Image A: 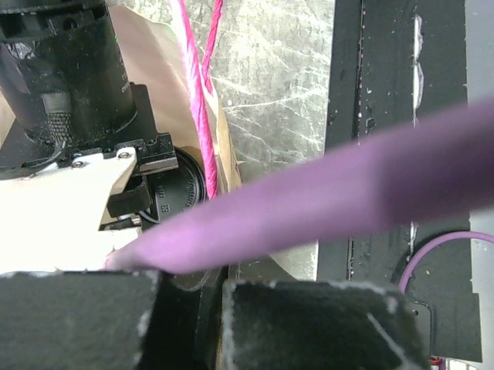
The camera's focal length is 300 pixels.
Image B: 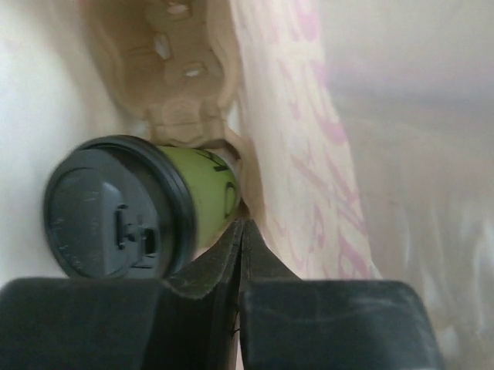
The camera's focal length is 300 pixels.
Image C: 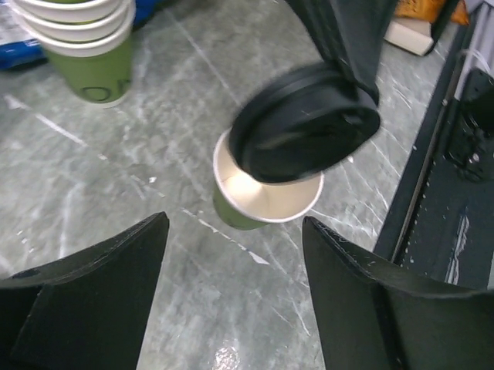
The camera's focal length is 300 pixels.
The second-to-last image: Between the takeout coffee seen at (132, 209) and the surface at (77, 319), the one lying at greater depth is the takeout coffee seen at (132, 209).
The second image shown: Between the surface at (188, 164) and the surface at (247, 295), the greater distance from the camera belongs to the surface at (188, 164).
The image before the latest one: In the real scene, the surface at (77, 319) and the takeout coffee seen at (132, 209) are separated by 0.114 meters, point to point.
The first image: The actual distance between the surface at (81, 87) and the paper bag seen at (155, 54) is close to 0.085 meters.
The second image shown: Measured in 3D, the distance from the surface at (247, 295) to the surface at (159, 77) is 0.209 meters.
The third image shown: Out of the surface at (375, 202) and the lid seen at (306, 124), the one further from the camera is the surface at (375, 202).
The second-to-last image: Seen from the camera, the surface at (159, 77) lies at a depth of 0.213 meters.
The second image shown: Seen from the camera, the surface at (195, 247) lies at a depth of 0.158 meters.
